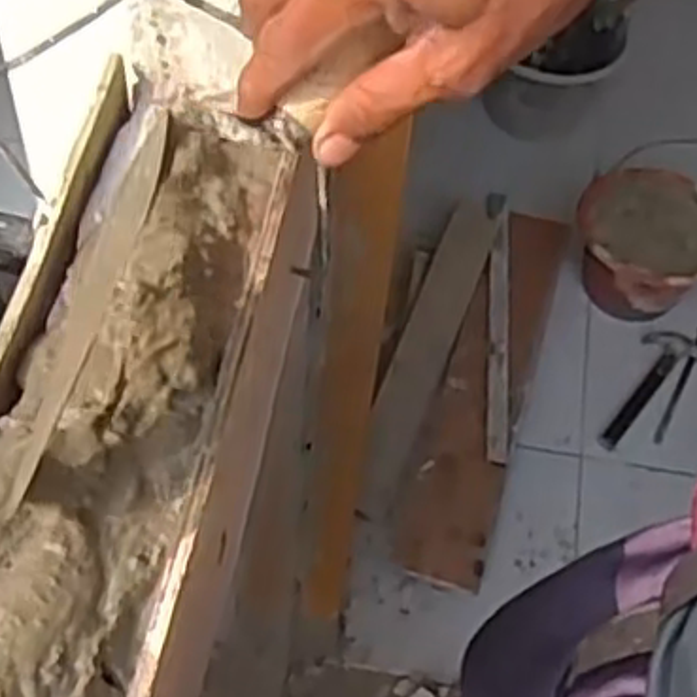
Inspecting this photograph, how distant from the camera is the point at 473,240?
1866mm

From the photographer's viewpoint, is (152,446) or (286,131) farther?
(152,446)

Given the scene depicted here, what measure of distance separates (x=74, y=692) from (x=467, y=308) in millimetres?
1465

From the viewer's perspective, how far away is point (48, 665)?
15.78 inches

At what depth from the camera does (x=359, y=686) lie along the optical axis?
1447 millimetres

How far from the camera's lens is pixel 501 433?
5.421ft

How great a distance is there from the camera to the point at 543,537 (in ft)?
5.19

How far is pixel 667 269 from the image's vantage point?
5.811 feet

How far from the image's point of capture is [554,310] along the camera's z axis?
186.0cm

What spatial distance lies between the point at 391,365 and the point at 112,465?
4.202ft

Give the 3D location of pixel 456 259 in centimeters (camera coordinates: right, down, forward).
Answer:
(18.2, -14.9, 184.3)

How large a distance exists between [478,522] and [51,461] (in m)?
1.16

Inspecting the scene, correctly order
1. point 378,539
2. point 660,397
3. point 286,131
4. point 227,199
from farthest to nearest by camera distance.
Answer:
point 660,397, point 378,539, point 227,199, point 286,131

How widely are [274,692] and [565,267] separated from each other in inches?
35.74

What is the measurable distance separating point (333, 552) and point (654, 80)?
936mm

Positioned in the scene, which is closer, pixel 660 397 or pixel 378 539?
pixel 378 539

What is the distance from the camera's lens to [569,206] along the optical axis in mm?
1955

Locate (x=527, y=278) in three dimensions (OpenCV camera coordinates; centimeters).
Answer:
(31.1, -12.0, 189.1)

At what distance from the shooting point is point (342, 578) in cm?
153.0

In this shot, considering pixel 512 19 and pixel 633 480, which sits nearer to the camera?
pixel 512 19

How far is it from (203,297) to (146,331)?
36 mm

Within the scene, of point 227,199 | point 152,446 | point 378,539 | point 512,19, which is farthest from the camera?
point 378,539

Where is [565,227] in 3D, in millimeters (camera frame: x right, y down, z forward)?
(386, -214, 1945)
